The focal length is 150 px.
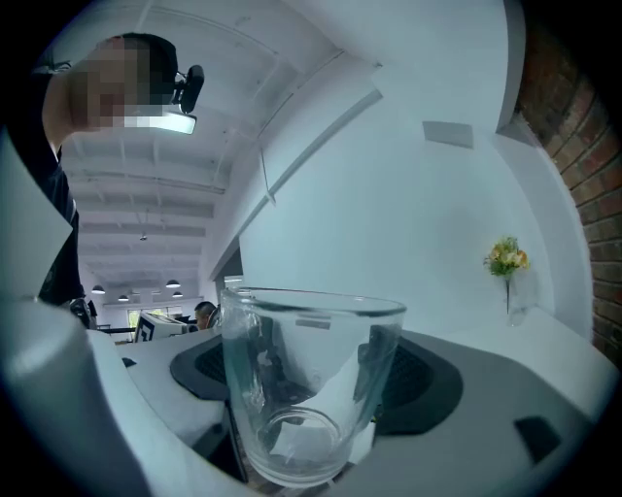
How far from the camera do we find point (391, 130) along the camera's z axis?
0.628 m

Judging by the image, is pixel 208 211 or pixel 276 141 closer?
pixel 276 141

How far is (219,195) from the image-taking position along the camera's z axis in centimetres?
288.7

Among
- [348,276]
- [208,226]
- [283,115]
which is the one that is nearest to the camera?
[348,276]

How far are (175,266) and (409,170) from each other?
765.2cm

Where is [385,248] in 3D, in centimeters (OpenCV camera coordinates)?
(37.1, -0.7, 68.7)

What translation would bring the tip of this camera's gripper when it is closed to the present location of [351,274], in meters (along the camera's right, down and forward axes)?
(0.238, 0.089, 0.709)

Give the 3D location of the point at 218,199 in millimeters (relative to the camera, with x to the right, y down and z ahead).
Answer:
(-2139, -1155, 2969)

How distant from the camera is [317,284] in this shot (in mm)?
989

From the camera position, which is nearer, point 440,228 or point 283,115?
point 440,228

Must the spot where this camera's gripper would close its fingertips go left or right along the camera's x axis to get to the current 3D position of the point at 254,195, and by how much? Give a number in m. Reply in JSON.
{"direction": "left", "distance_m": 0.651}

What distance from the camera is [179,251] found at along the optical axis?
169.64 inches

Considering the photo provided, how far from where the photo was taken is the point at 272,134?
54.84 inches

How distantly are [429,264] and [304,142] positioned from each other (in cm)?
118.7

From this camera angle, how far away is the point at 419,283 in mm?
564

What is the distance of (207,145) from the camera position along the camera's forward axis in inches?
66.69

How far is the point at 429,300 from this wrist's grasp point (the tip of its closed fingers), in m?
0.697

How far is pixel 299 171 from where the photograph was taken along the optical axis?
114.1cm

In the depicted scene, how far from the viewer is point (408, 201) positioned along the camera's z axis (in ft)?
1.972

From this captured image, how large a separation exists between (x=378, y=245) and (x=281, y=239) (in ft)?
2.745

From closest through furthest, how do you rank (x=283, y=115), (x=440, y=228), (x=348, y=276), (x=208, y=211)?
(x=440, y=228)
(x=348, y=276)
(x=283, y=115)
(x=208, y=211)

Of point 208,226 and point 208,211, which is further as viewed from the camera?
point 208,226

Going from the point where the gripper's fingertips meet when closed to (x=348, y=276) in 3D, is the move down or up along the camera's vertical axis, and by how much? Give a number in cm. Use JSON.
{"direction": "down", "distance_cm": 10.3}

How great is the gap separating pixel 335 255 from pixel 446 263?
1.908 feet

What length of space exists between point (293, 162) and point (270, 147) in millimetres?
584

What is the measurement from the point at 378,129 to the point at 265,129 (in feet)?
4.921

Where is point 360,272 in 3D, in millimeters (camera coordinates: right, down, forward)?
(270, 126, 779)
